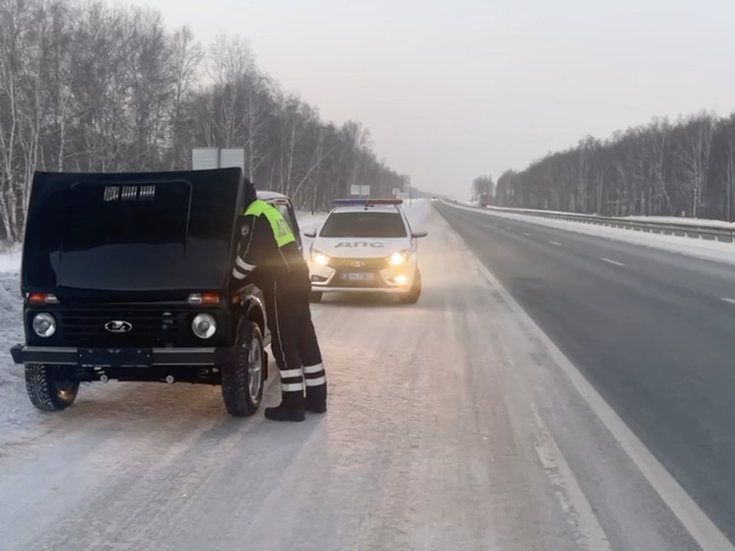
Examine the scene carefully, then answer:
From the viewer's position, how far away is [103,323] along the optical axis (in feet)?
19.2

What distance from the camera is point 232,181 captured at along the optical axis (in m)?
6.14

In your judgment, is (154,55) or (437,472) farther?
(154,55)

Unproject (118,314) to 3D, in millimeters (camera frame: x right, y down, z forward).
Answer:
(-1930, 306, 5836)

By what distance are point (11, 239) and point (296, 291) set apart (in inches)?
1328

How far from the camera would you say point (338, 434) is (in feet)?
19.5

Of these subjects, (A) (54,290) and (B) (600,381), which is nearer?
(A) (54,290)

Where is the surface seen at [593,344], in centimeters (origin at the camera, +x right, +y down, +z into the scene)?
(304, 93, 1010)

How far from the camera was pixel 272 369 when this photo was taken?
839 centimetres

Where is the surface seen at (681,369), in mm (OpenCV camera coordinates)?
(3627, 1082, 8695)

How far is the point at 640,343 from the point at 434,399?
4.53 m

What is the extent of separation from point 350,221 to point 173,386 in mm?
7378

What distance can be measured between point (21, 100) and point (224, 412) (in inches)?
1486

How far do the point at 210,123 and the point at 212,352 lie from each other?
5464 cm

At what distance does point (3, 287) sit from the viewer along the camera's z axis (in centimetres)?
1090

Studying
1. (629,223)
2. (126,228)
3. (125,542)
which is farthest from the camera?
(629,223)

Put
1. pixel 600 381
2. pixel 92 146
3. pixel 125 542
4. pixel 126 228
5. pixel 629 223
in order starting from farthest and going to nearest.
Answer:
pixel 629 223, pixel 92 146, pixel 600 381, pixel 126 228, pixel 125 542

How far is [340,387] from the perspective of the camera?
7484 mm

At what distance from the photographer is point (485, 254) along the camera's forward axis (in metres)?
27.4

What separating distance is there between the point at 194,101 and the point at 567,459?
5918 cm

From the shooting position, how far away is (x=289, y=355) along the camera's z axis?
642cm

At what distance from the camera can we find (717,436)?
20.1 feet

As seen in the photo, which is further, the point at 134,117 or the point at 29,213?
the point at 134,117
